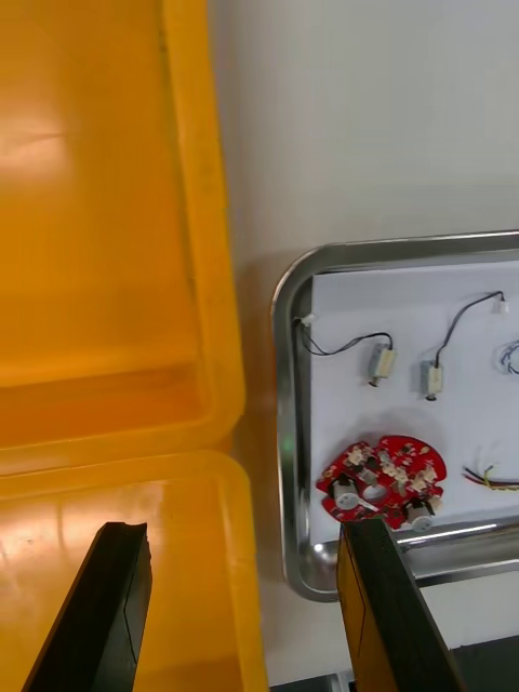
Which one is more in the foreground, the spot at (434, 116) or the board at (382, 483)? the spot at (434, 116)
